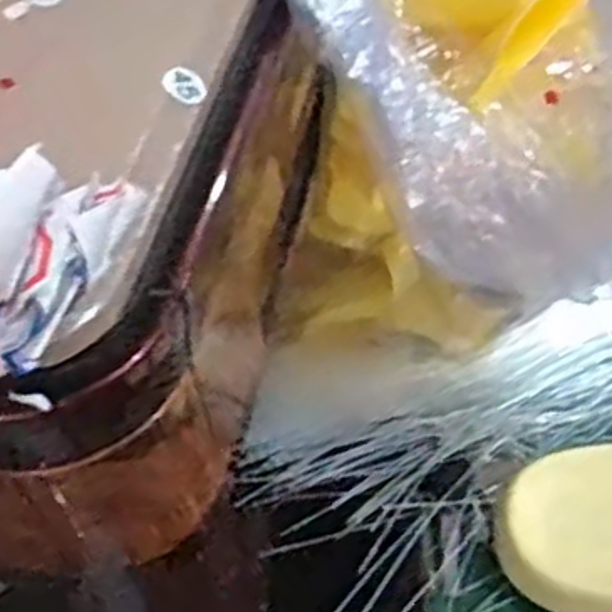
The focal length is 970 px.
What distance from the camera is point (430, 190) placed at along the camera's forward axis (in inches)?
13.95

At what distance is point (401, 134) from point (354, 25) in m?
0.041

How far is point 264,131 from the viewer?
13.50 inches

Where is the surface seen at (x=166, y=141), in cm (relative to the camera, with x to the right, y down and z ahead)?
(-3.8, -4.5, 27.6)

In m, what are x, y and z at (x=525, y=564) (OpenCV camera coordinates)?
(0.099, 0.116, 0.428)

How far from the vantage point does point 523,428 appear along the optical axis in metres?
0.488

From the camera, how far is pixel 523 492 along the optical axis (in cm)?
45.2

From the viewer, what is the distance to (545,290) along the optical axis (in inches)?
15.11

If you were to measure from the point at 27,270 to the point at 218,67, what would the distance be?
10.9cm

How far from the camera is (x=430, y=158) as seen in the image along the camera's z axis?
35.0cm

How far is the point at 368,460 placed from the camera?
0.475 m

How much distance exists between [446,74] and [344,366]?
0.651 feet

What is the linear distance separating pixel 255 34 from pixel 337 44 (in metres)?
0.028

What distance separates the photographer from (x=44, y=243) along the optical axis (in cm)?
21.6

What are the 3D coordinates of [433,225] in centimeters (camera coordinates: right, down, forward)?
(4.9, -3.0, 36.7)

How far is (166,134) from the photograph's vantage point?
0.277 m
